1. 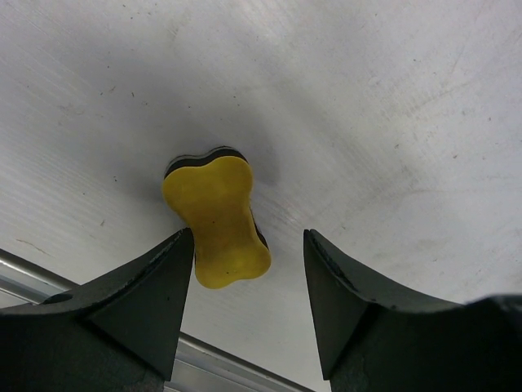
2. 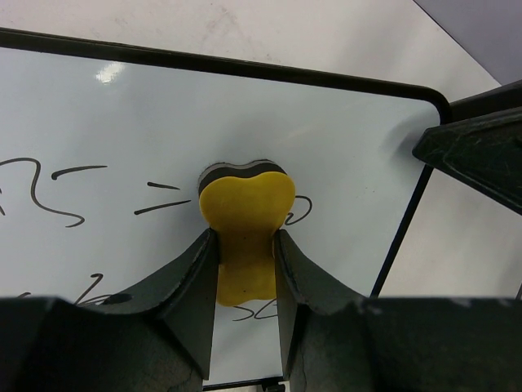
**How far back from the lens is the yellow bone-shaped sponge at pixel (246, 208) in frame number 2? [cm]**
13.4 cm

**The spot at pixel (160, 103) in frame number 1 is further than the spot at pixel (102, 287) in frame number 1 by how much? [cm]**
5.7 cm

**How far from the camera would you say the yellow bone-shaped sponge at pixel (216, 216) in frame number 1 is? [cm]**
15.1 cm

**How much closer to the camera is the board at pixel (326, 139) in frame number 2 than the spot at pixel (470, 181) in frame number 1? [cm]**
4.5 cm

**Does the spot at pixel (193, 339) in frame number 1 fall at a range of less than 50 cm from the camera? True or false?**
true

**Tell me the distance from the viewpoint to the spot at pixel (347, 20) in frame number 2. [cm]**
33.0 cm

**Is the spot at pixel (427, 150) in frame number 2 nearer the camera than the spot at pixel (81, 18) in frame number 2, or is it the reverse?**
the spot at pixel (427, 150) in frame number 2

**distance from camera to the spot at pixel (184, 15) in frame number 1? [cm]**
12.4 cm

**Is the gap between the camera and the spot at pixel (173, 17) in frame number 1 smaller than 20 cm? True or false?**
true

